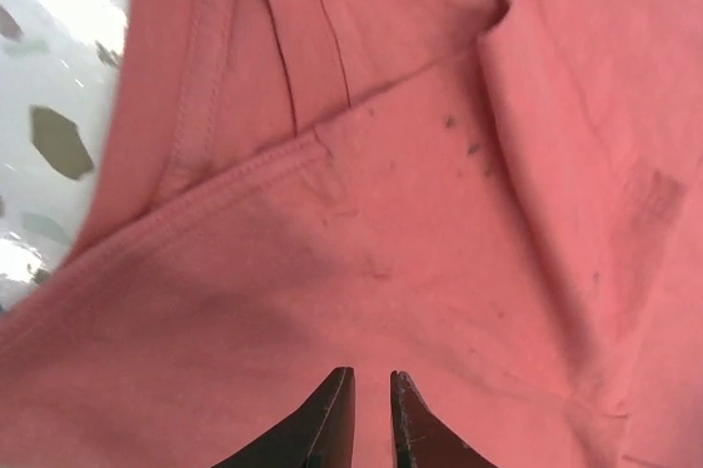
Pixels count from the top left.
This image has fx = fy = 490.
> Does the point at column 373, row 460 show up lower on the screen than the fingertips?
yes
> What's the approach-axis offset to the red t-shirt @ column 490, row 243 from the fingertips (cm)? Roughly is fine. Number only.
8
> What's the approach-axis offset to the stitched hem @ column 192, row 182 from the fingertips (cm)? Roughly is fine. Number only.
5
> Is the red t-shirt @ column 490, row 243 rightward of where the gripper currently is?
yes
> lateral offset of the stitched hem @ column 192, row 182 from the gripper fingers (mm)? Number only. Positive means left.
+59
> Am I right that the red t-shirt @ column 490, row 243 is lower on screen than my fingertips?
no
